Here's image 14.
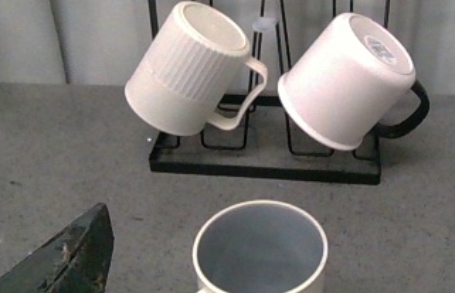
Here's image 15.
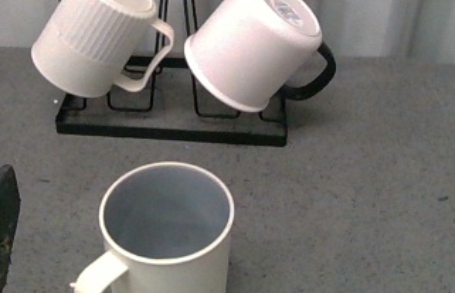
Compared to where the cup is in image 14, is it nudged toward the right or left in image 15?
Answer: left
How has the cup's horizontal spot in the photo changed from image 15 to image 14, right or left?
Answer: right
